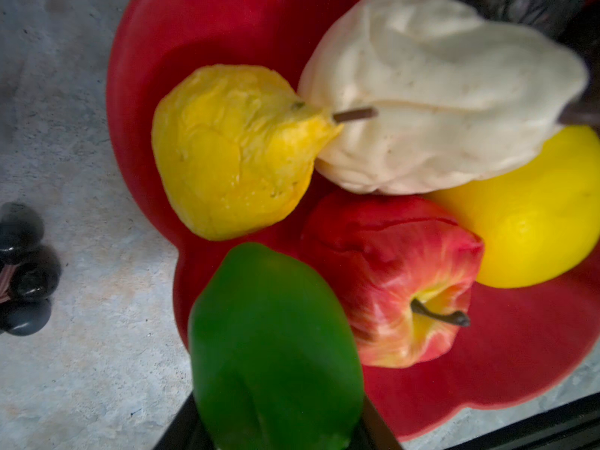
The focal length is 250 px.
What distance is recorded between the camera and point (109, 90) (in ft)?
0.226

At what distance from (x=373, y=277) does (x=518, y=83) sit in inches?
2.39

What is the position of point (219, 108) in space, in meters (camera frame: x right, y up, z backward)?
(-0.023, 0.031, -0.070)

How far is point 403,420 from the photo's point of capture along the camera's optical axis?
0.139 metres

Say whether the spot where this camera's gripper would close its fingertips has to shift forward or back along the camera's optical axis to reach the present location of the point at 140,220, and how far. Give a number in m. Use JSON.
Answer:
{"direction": "forward", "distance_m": 0.039}

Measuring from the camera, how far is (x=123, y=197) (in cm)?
12.8

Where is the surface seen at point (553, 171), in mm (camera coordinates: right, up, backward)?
(89, 18, -100)

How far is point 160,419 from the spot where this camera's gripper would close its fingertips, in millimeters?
139

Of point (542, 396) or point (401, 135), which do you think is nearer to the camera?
point (401, 135)

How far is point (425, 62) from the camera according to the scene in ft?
0.243

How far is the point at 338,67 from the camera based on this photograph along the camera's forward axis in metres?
0.082

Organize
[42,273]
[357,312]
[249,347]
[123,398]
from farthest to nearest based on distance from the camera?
[123,398], [42,273], [357,312], [249,347]

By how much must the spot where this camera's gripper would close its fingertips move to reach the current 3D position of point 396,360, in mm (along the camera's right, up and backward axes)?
(46, 3, -7)

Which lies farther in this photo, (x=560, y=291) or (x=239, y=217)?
(x=560, y=291)

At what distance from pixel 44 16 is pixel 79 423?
226mm

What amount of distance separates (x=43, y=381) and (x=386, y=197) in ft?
0.749

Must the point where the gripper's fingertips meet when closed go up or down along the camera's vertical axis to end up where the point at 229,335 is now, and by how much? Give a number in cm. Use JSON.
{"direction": "up", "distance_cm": 2.5}

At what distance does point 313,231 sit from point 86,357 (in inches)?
6.46

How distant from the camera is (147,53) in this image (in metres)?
0.072

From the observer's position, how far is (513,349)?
159mm

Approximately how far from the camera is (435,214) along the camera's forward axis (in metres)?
0.101

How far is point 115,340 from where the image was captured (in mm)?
147

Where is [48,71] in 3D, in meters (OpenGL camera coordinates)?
(-0.120, 0.069, -0.110)

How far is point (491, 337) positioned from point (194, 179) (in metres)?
0.188

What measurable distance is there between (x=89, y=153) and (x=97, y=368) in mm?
127

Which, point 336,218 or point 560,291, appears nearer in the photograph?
point 336,218

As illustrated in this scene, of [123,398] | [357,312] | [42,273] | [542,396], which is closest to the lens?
[357,312]
